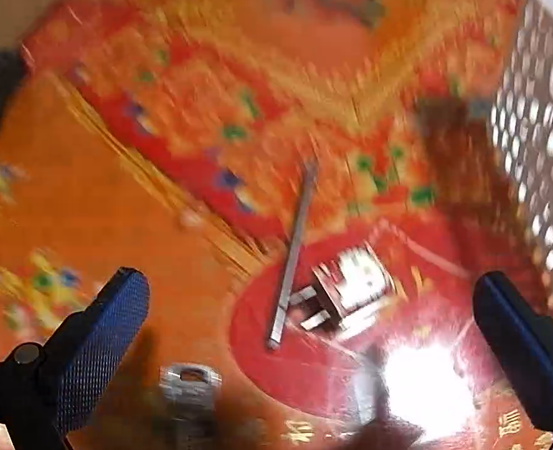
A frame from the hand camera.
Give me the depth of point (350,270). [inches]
roughly 6.7 inches
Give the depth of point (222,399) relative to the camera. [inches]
roughly 7.0 inches
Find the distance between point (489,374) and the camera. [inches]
roughly 6.8 inches
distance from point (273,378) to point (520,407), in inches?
roughly 5.3 inches
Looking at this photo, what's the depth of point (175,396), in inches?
roughly 6.7 inches
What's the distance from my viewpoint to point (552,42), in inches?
roughly 5.2 inches
